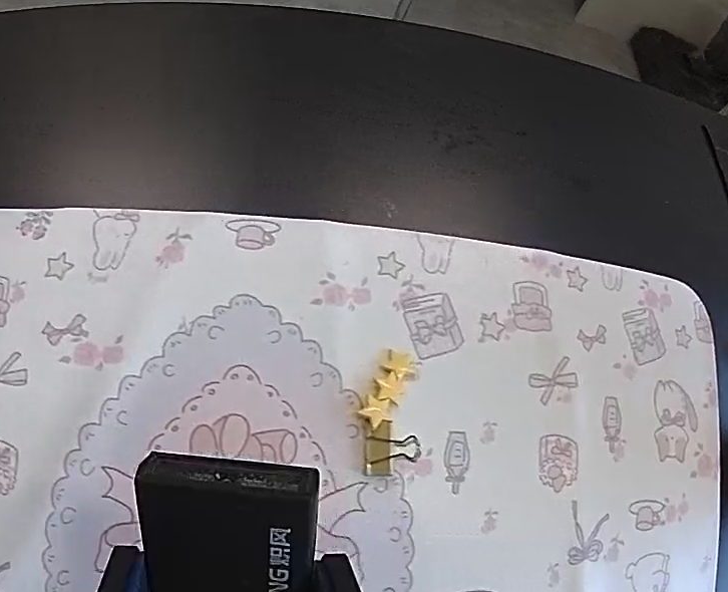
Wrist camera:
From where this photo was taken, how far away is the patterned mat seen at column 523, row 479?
I'd say 0.400 m.
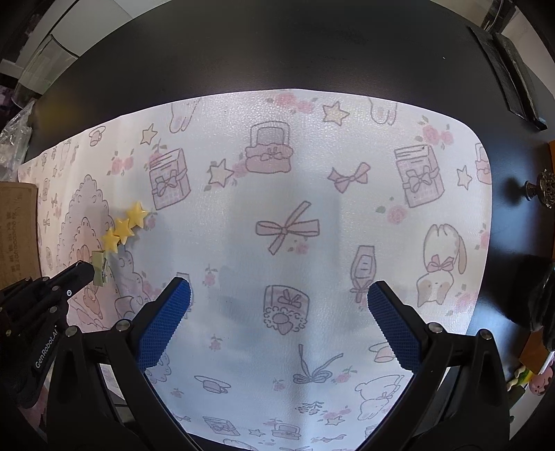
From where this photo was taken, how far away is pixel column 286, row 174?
I'd say 0.127 m.
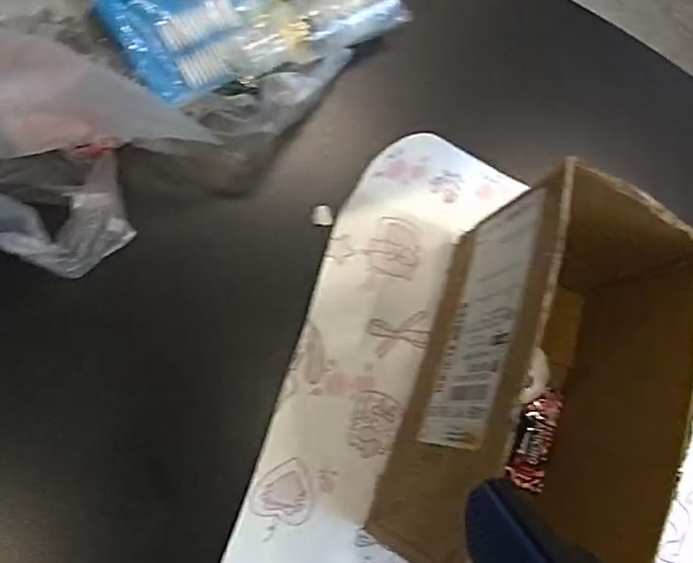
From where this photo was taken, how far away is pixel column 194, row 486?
I'd say 0.321 m.
